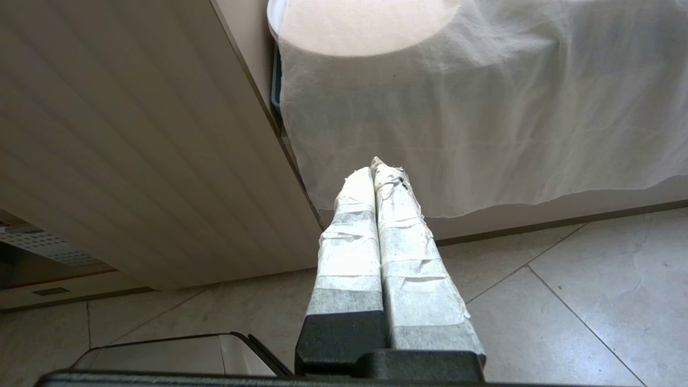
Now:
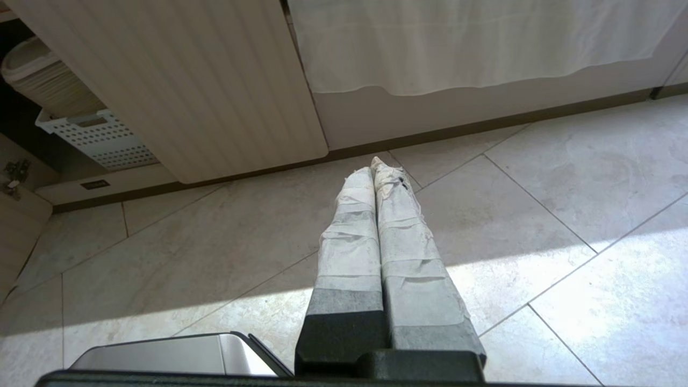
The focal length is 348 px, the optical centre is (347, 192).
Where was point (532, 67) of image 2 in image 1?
[603, 180]
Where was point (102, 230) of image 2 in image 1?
[61, 341]
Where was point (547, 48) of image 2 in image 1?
[627, 160]
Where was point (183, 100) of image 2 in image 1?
[147, 224]
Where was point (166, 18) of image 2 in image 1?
[110, 150]
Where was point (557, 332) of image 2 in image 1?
out of view
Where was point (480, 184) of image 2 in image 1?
[527, 311]
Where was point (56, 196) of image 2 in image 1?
[4, 300]
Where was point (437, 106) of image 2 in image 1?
[474, 215]
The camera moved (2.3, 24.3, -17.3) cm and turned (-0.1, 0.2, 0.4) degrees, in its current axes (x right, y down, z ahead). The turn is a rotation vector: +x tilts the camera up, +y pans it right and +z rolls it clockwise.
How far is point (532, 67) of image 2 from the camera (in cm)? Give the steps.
Match in image 1: (603, 180)
Lens distortion: small
With the camera's turn undone = (603, 180) rotated by (0.1, -0.2, -0.4) degrees = (601, 178)
Shift in y = 178 - 67 = 111 px
Pixels from centre = 178 - 192 = -14 px
Depth = (focal length × move down - pixels from centre × move ahead) / shift = (348 × 24.3 - (-14) × (-17.3)) / 111 = (8456.4 - 242.2) / 111 = 8214.2 / 111 = 74.0 cm
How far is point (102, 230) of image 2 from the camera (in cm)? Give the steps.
Match in image 1: (61, 341)
Lens distortion: too large to triangulate
Estimated depth ≈ 96.5 cm
